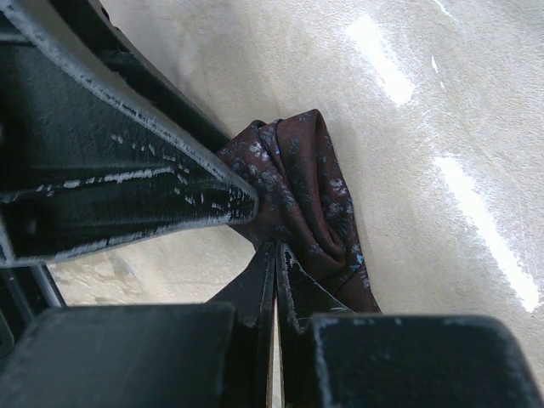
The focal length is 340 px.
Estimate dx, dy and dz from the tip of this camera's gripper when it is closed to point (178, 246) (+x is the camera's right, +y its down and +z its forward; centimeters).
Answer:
(-5.4, 0.2, 3.4)

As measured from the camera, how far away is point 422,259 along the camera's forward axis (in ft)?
0.472

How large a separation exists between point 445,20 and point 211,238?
0.144m

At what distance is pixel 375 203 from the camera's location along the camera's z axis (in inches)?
5.82

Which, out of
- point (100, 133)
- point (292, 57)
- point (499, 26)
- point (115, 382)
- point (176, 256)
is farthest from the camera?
point (176, 256)

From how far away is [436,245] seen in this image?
5.57 inches

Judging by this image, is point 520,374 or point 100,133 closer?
point 520,374

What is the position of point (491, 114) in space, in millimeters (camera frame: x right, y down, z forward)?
(84, -37, 130)

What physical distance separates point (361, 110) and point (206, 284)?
0.118 m

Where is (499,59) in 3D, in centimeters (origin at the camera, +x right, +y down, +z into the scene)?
(8.5, -5.8, 12.7)

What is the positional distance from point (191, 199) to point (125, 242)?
1.02 inches

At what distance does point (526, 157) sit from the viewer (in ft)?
0.420

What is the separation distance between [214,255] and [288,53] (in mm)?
106

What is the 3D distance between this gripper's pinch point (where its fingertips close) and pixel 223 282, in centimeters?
4.4

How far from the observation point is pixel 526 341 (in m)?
0.134

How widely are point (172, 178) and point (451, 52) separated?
119 mm

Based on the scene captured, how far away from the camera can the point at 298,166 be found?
13.1 centimetres

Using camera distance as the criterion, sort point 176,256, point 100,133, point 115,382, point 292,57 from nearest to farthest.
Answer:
point 115,382 → point 100,133 → point 292,57 → point 176,256

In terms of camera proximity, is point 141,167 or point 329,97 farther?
point 329,97

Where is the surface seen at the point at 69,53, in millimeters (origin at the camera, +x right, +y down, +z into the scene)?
(-50, -37, 79)

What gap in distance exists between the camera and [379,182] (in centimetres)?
14.6

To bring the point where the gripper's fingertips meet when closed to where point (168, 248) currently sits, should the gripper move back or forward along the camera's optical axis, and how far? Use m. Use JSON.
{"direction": "forward", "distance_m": 0.036}

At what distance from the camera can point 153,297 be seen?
0.193 meters

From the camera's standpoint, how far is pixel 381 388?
1.14 inches

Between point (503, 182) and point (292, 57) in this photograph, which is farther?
point (292, 57)

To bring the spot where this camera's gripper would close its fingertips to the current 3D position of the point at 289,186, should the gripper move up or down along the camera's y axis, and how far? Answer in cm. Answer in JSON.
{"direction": "up", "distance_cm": 2.7}
